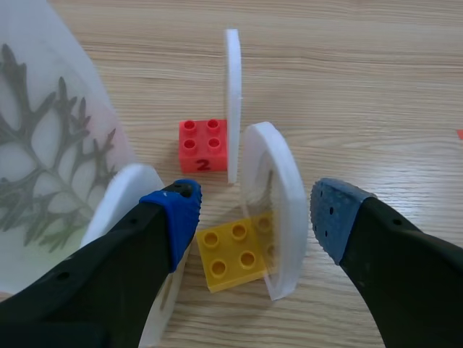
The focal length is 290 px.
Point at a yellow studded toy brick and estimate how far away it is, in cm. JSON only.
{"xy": [231, 254], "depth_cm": 14.8}
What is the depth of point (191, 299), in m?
0.161
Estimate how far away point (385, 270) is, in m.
0.092
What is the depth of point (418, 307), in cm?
8.0
